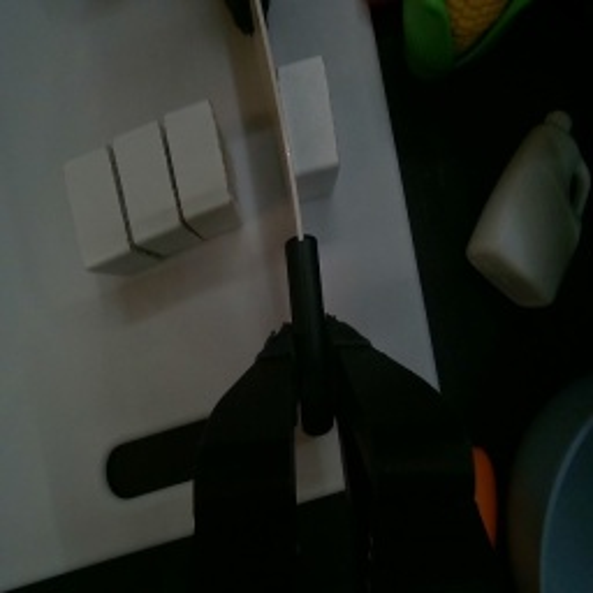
Is the distance from the camera to the white bottle at [538, 209] greater than the distance to the black knife handle at [299, 290]? True or false? -> True
Is the distance from the camera to the point at [40, 246] greater than the distance to the point at [348, 360]? True or false? -> True
Please report the distance between the lens and the point at [100, 123]. Measure in mm. Digits only. -> 199
Give me the range from the camera to the point at [19, 353]. Measure in mm. Digits only. -> 196
Camera-to-point at [174, 313] range? Measure in mm. Digits only. -> 194
Is the point at [1, 401] less than 110 mm away from where the picture was taken? True or false? -> False
